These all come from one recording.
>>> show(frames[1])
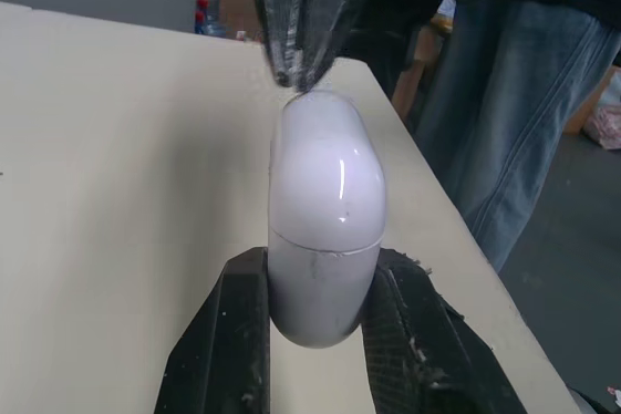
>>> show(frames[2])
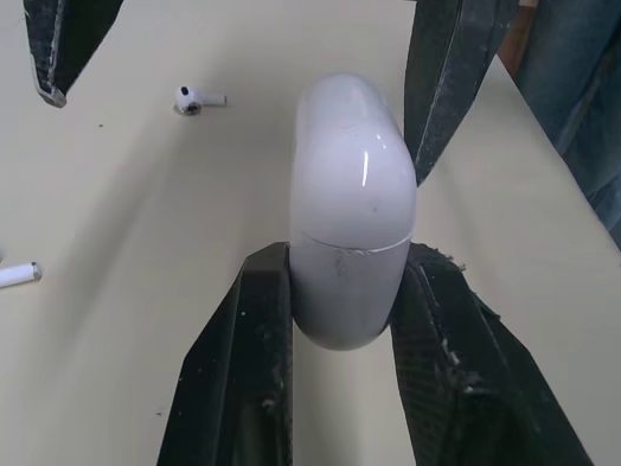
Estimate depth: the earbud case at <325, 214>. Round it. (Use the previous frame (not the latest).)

Approximately 7 cm

